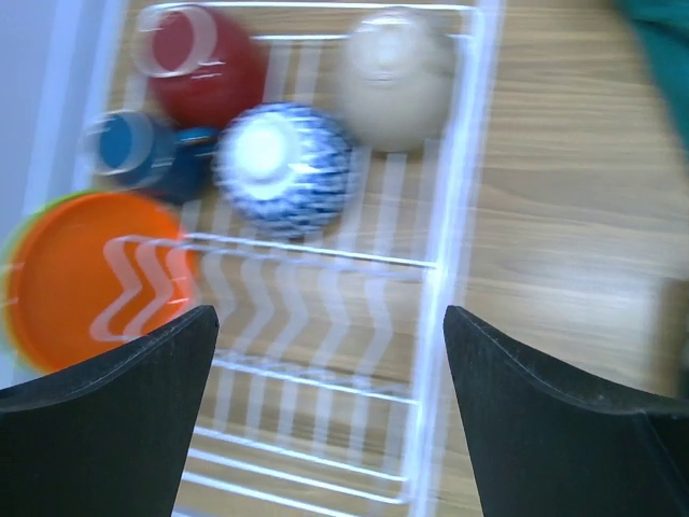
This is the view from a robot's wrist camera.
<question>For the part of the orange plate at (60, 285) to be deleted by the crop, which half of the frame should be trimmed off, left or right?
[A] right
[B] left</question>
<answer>B</answer>
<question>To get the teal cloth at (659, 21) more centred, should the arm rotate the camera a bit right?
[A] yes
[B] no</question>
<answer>A</answer>
